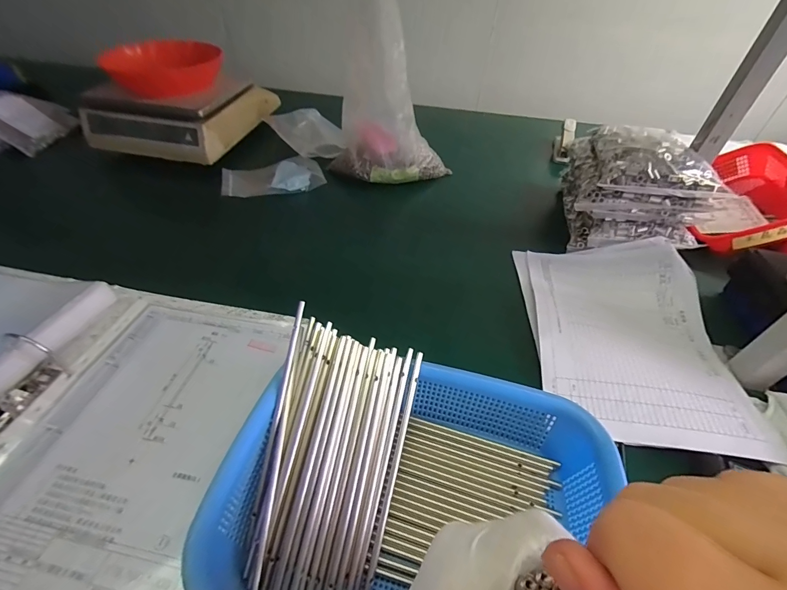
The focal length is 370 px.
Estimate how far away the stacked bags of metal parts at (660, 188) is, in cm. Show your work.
Edges: (561, 198), (740, 199)
True span: about 28.1 cm
Span in pixels = sqrt((740 - 561)^2 + (199 - 198)^2) = 179 px
Distance from the camera = focal length * true span / span in pixels = 370 * 28.1 / 179 = 58.1 cm
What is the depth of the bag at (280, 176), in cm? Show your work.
Edges: (221, 187), (321, 170)
True span: about 19.5 cm
Span in pixels = sqrt((321 - 221)^2 + (187 - 170)^2) = 101 px
Distance from the camera = focal length * true span / span in pixels = 370 * 19.5 / 101 = 71.4 cm
